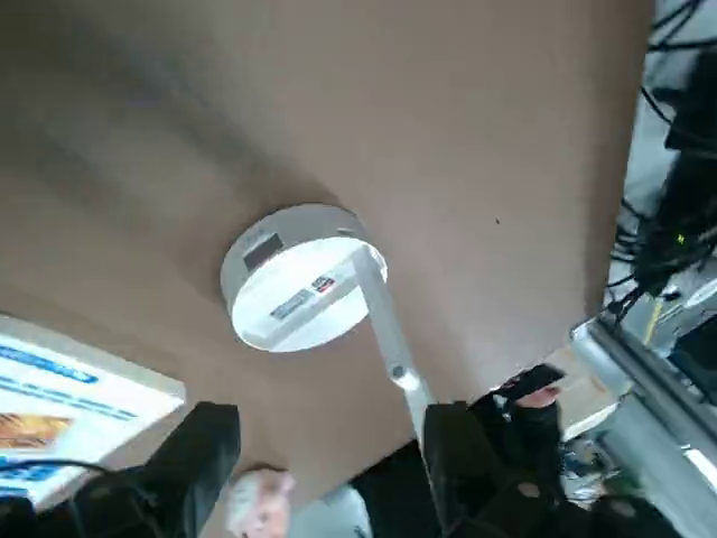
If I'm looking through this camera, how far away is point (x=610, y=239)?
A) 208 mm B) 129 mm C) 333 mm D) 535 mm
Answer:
D
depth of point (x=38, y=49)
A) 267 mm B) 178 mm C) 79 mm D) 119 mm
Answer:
B
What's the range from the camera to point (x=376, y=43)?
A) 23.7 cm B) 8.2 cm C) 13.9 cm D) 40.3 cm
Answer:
A
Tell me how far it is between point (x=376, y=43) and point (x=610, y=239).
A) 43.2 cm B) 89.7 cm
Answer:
A
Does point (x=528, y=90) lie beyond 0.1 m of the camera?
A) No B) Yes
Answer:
B
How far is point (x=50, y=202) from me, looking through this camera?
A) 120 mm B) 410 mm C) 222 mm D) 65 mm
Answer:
C
